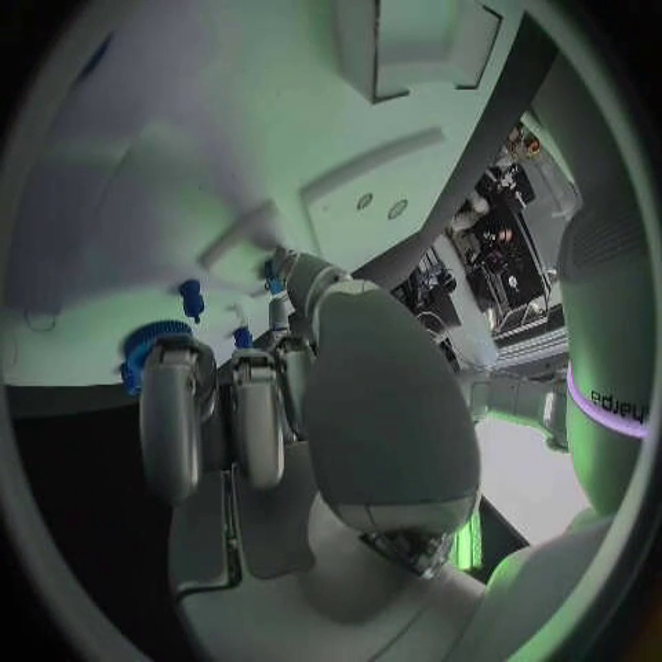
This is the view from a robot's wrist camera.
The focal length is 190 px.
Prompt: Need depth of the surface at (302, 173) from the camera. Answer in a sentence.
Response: Measured from the camera, the surface at (302, 173) is 0.08 meters away.

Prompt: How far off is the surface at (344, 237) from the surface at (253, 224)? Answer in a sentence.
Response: The vector from the surface at (253, 224) to the surface at (344, 237) has a length of 0.08 meters.

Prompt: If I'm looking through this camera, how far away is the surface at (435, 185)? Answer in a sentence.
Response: In this image, the depth of the surface at (435, 185) is roughly 0.15 meters.

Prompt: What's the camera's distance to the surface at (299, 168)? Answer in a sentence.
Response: The distance from the camera to the surface at (299, 168) is 0.08 meters.

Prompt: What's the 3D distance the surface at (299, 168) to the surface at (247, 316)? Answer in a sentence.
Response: Taking depth into account, the surface at (299, 168) and the surface at (247, 316) are 0.14 meters apart.

